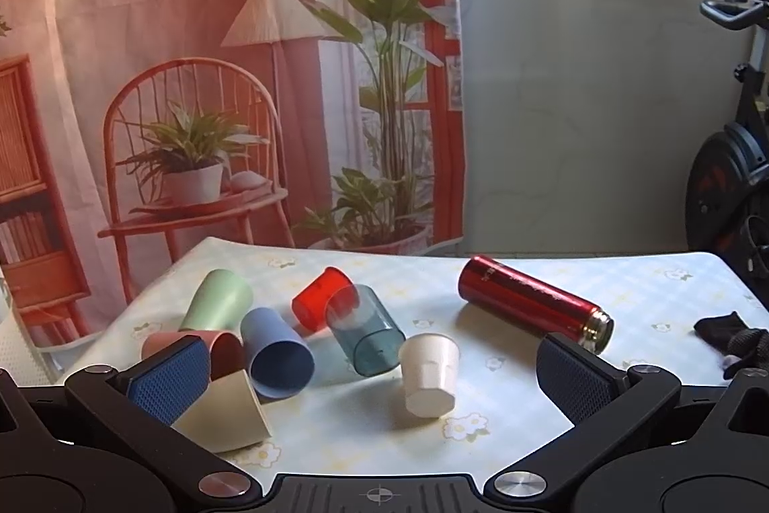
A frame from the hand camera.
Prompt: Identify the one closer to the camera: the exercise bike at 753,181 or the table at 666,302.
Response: table

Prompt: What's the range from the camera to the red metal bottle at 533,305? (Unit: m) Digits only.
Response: 0.548

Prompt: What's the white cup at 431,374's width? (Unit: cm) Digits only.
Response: 5.3

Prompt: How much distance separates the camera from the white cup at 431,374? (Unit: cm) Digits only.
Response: 45.3

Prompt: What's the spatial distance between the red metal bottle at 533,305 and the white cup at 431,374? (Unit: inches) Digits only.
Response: 6.5

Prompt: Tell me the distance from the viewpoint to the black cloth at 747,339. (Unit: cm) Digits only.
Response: 44.6

